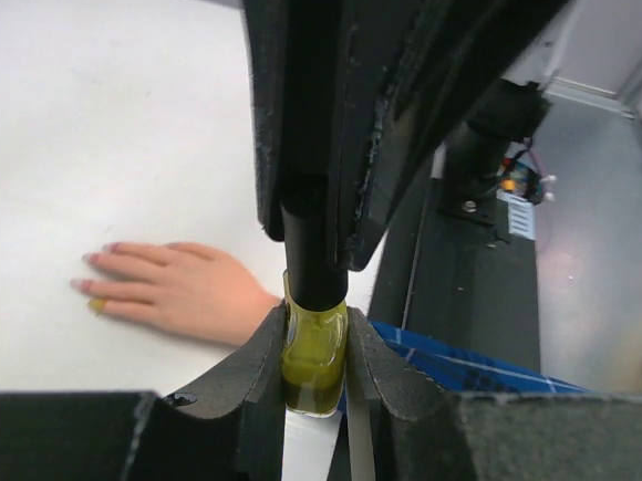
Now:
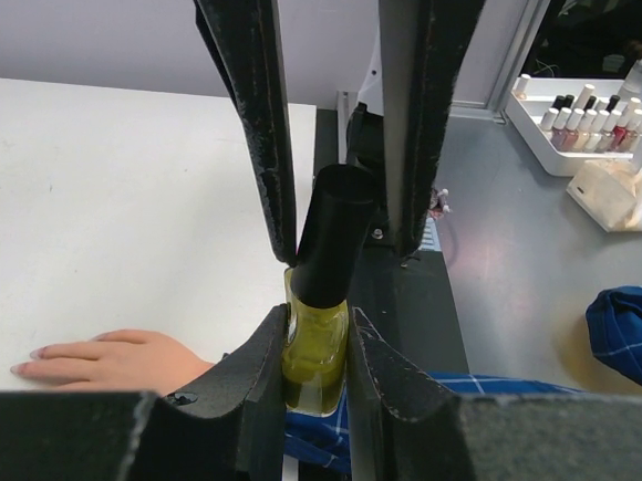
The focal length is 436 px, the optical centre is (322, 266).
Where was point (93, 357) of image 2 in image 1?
[161, 262]
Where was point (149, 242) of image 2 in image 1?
[233, 165]
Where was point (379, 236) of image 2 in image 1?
[470, 208]
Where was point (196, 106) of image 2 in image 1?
hidden
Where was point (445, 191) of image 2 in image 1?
[552, 178]
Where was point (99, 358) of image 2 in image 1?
[166, 264]
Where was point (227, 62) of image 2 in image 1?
moved
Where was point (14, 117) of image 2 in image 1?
[126, 19]
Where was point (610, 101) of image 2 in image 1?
out of view
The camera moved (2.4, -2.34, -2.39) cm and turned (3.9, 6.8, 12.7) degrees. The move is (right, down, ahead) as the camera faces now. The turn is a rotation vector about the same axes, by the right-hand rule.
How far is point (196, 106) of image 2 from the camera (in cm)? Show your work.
In image 1: hidden, so can't triangulate
Estimated depth ≈ 73.0 cm
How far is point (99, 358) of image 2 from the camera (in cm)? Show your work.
In image 1: (166, 264)
Lens distortion: small
Corrected for the turn = (166, 264) rotated by (-3.9, -6.8, -12.7) degrees = (111, 336)
Shift in y = 336 - 358 = -22 px
Pixels from centre = 336 - 266 = 70 px
Depth = (focal length · move down - pixels from centre · move ahead) / shift = (436 · (-2.34) - 70 · (-2.39)) / (-22) = (-1020.24 - (-167.3)) / (-22) = -852.94 / (-22) = 38.8 cm
